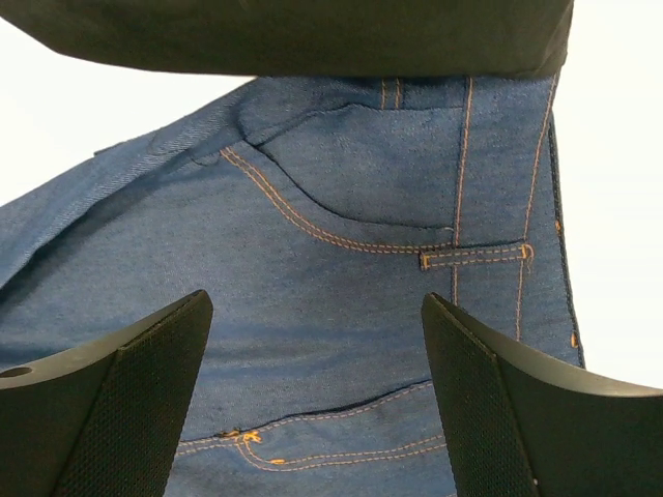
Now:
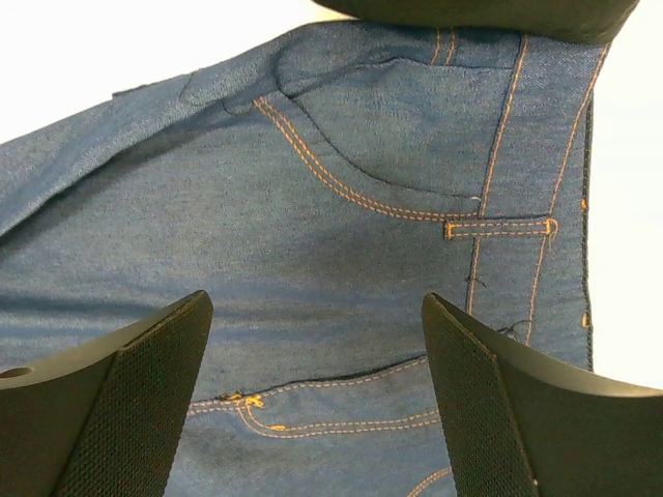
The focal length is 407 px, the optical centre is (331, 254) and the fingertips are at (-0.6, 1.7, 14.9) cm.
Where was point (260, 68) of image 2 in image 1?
[221, 119]
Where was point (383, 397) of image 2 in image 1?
[377, 427]
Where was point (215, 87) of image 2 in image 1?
[180, 138]
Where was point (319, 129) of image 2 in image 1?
[288, 175]
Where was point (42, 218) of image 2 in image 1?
[42, 275]
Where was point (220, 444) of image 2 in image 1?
[223, 480]
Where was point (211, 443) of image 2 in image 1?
[214, 479]
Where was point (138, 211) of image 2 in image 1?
[128, 264]
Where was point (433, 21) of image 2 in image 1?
[374, 71]
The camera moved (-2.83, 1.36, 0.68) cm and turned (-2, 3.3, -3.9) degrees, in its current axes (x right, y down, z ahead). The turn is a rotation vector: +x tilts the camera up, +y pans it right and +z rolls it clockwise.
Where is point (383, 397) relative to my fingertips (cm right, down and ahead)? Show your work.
Match in image 1: (377, 427)
Lens distortion: small
Corrected for the turn = (377, 427) rotated by (2, -3.3, 3.9) degrees = (342, 412)
Parallax in x = 342 - 383 = -41 px
Pixels from centre = 342 - 331 = 11 px
Depth = (focal length × move right - pixels from centre × move ahead) / parallax = (407 × (-2.83) - 11 × 0.68) / (-41) = (-1151.81 - 7.48) / (-41) = -1159.29 / (-41) = 28.3 cm
Right of the camera = (x - centre x) × depth / focal length = (383 - 331) × 28.3 / 407 = 3.6 cm
Down from the camera = (y - centre y) × depth / focal length = (397 - 254) × 28.3 / 407 = 9.9 cm
Offset = (right, down, depth) - fingertips = (3.6, 9.9, 28.3) - (-0.6, 1.7, 14.9) = (4.2, 8.2, 13.4) cm
Would the fingertips close on that exact spot? no
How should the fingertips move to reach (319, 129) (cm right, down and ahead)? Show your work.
Match in image 1: (288, 175)
Lens distortion: small
Corrected for the turn = (288, 175) rotated by (2, -3.3, 3.9) degrees = (270, 156)
Parallax in x = 270 - 319 = -49 px
Pixels from centre = 270 - 331 = -61 px
Depth = (focal length × move right - pixels from centre × move ahead) / parallax = (407 × (-2.83) - (-61) × 0.68) / (-49) = (-1151.81 - (-41.48)) / (-49) = -1110.33 / (-49) = 22.7 cm
Right of the camera = (x - centre x) × depth / focal length = (319 - 331) × 22.7 / 407 = -0.7 cm
Down from the camera = (y - centre y) × depth / focal length = (129 - 254) × 22.7 / 407 = -7.0 cm
Offset = (right, down, depth) - fingertips = (-0.7, -7.0, 22.7) - (-0.6, 1.7, 14.9) = (-0.1, -8.7, 7.8) cm
Would the fingertips close on that exact spot? no
